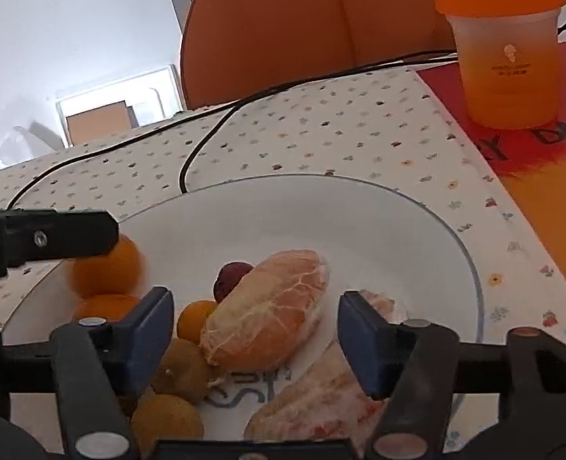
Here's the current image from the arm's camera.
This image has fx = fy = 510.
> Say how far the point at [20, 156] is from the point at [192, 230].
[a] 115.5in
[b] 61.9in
b
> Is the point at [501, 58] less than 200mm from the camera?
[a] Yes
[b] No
b
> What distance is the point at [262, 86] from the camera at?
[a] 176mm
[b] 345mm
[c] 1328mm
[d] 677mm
d
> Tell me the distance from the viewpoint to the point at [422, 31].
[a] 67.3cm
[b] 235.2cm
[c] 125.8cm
a
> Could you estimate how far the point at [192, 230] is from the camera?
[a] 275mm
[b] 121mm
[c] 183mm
a
